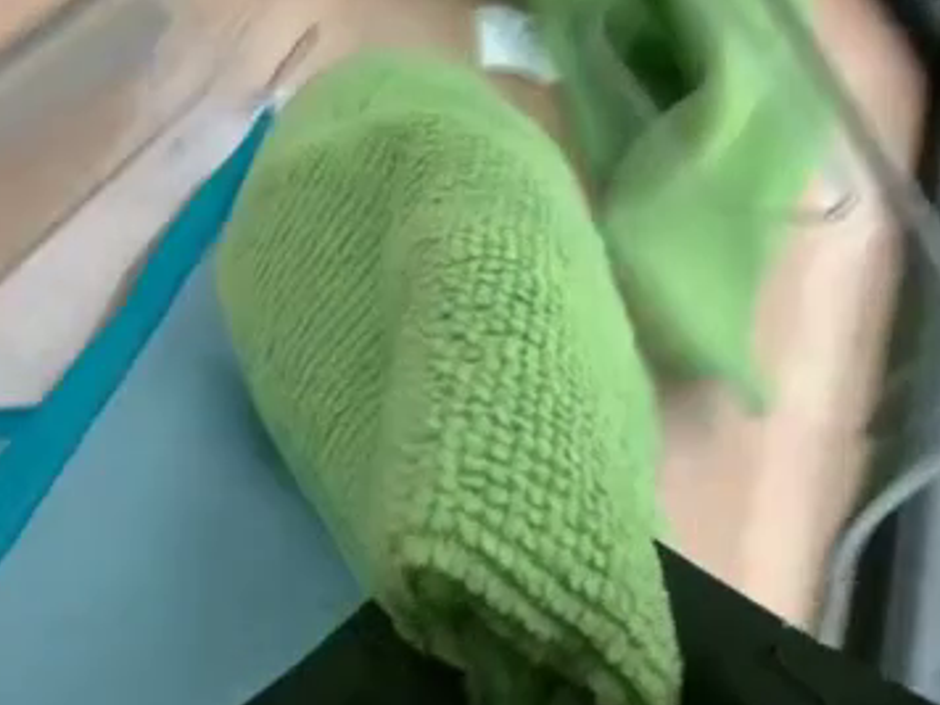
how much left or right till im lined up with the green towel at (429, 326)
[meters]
About 0.013 meters left, I think.
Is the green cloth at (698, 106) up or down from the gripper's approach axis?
It's up.
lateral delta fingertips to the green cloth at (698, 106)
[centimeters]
I'd say 6.6 centimeters right.
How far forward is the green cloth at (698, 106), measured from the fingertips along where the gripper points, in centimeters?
Estimated 18.2 centimeters.
